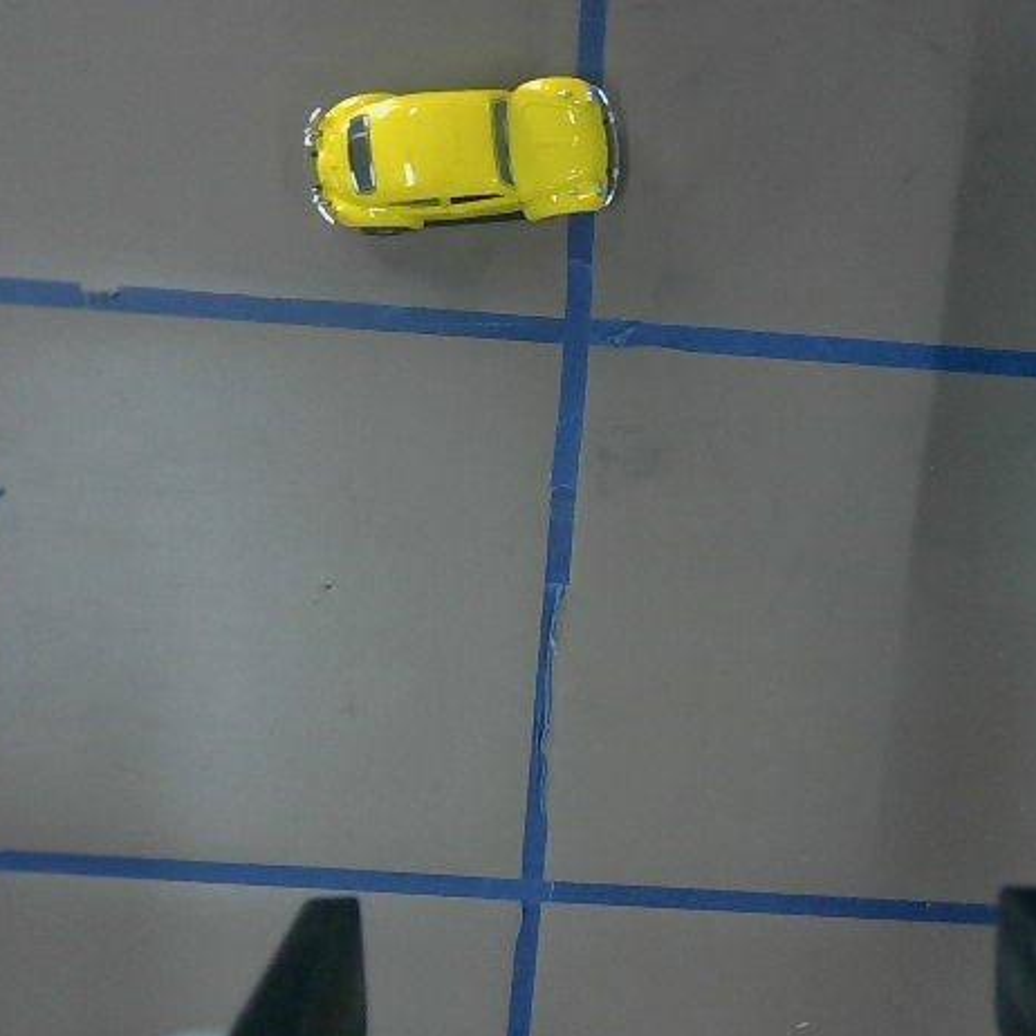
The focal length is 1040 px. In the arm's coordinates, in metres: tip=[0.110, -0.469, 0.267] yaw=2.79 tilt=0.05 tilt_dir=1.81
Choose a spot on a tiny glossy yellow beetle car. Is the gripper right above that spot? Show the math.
Tiny glossy yellow beetle car: pixel (398, 162)
Where the gripper would land: (609, 593)
Gap right in the picture ≈ -0.074 m
Gap up in the picture ≈ 0.163 m
Picture right, in the arm's axes = (cos(yaw), sin(yaw)) = (cos(2.79), sin(2.79)) = (-0.939, 0.344)
Picture up, in the arm's axes = (-sin(yaw), cos(yaw)) = (-0.344, -0.939)
Move = gap right × picture right + gap up × picture up = -0.074 × (-0.939, 0.344) + 0.163 × (-0.344, -0.939) = (0.013, -0.179) m
Goal = tip + move = (0.110, -0.469) + (0.013, -0.179) = (0.123, -0.648) m
Length of the move = √(0.013² + (-0.179)²) = 0.179 m
Lined up (within 0.02 m)? 0.179 ≥ 0.02, so no
